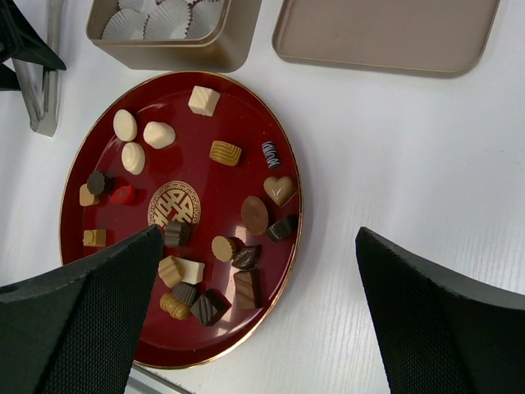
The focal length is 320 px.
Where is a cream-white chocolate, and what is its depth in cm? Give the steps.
Position in the image: (159, 135)
Edge pixels: (143, 135), (175, 135)
Apparent size = 175 - 143 = 32 px
Real size ≈ 3.4 cm
Depth = focal length · real size / apparent size = 320 · 3.4 / 32 = 34.0 cm
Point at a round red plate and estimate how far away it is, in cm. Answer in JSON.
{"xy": [243, 122], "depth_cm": 32.8}
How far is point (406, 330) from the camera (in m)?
0.098
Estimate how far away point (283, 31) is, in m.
0.326
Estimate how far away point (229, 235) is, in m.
0.315
